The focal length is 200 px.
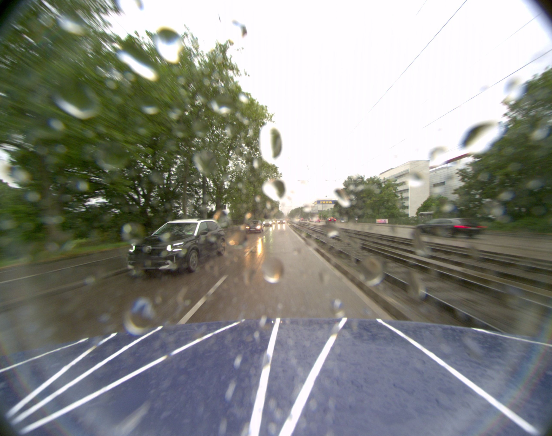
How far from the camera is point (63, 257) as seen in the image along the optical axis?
751cm

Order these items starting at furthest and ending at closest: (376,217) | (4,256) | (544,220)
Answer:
(376,217) > (544,220) > (4,256)

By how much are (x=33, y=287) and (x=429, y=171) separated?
10092 centimetres

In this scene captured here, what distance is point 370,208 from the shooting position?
56.5 meters

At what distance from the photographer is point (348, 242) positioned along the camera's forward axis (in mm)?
13639

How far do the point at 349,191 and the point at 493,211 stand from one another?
42909mm

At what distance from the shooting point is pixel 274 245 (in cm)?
1226

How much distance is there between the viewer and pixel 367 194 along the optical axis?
5649 cm

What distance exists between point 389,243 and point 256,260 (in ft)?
31.7

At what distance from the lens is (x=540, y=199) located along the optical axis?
1709cm

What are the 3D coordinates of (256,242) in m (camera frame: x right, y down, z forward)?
(-1.38, 1.73, 13.82)

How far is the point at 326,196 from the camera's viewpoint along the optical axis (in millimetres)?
59213

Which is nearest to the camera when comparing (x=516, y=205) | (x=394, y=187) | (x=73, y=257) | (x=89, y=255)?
(x=73, y=257)

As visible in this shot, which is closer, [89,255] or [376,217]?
[89,255]

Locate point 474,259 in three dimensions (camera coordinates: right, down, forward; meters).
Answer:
(8.05, 1.68, 7.85)

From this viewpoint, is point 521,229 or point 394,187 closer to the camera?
point 521,229

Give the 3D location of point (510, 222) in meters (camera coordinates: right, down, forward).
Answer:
(26.79, 0.51, 22.09)

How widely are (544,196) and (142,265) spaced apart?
3011 centimetres

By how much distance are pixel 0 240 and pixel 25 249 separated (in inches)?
43.4

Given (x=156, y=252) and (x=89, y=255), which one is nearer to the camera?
(x=156, y=252)

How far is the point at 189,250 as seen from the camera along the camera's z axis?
574 centimetres

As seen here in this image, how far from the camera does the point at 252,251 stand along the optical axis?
1019 cm

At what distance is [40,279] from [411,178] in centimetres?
9637
